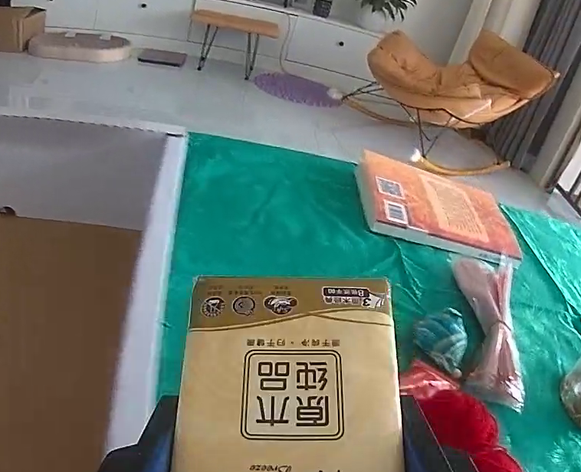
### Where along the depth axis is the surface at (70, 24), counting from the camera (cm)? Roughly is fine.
243 centimeters

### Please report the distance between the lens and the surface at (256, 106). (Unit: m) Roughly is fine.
2.20 meters

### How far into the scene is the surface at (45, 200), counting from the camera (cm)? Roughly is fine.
37 centimeters

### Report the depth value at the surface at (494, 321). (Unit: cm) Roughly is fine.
40 centimeters

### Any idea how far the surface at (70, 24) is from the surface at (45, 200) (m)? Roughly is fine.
2.66 meters

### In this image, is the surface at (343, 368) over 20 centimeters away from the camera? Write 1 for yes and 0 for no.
0

